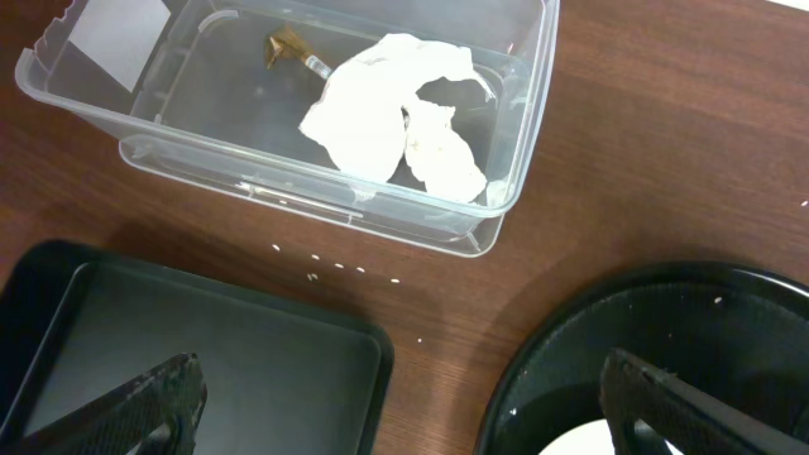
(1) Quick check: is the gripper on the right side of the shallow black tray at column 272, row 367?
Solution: Yes
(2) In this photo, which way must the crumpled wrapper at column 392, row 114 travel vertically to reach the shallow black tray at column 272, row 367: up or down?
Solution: Down
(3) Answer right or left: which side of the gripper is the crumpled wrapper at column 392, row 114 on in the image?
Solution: Left
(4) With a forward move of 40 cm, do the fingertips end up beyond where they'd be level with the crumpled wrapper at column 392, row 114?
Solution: Yes
